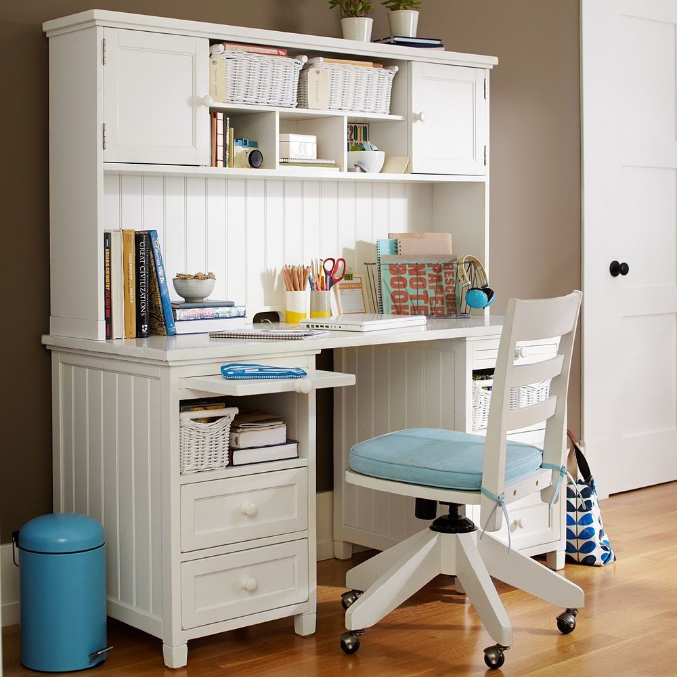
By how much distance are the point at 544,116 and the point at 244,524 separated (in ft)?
7.01

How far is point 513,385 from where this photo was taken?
94.1 inches

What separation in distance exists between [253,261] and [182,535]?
1.04 m

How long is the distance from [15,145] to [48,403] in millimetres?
695

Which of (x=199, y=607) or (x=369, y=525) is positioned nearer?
(x=199, y=607)

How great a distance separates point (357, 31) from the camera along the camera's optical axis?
3.16 metres

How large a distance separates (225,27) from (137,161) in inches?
17.9

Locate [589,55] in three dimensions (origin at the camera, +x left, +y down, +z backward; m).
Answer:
(-0.97, -1.09, -4.00)

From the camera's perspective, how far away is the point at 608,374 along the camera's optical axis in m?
4.16

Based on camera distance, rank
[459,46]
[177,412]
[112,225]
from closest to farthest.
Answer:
[177,412] → [112,225] → [459,46]

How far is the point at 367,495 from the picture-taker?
10.8 feet

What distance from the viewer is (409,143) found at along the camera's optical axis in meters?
3.22

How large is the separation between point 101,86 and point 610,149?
2.25m

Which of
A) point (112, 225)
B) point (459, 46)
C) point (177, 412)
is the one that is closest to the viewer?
point (177, 412)

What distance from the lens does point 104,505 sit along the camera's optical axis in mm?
2627

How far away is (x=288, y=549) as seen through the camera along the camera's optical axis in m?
2.62

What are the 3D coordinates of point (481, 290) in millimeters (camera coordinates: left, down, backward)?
(-453, -152, -3291)

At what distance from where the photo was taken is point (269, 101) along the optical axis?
2.94 metres

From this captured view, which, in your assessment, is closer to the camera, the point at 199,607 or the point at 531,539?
the point at 199,607

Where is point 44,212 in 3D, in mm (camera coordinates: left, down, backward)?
(789, -337, -2781)

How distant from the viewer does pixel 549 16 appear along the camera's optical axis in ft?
12.8

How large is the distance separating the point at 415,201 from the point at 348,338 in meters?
0.98

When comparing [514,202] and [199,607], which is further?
[514,202]
